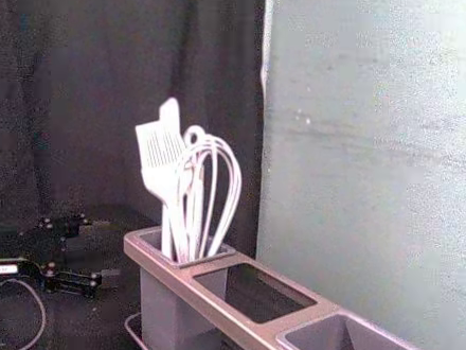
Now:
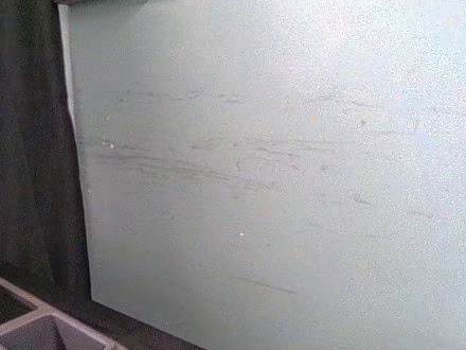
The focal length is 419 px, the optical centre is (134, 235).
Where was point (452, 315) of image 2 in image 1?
out of view
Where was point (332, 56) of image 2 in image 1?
out of view
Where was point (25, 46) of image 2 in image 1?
[225, 6]
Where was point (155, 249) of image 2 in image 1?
[344, 243]
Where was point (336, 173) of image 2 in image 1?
out of view
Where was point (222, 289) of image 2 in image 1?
[433, 302]
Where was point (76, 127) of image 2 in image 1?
[266, 99]
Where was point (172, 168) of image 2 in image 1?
[387, 150]
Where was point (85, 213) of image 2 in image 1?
[260, 194]
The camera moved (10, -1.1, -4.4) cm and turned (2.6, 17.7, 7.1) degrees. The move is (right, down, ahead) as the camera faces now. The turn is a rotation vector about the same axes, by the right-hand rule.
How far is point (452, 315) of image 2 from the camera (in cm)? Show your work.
Match in image 1: out of view, so can't triangulate
Estimated depth ≈ 59.5 cm
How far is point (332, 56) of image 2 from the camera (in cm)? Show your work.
Match in image 1: out of view, so can't triangulate
Estimated depth ≈ 60.3 cm
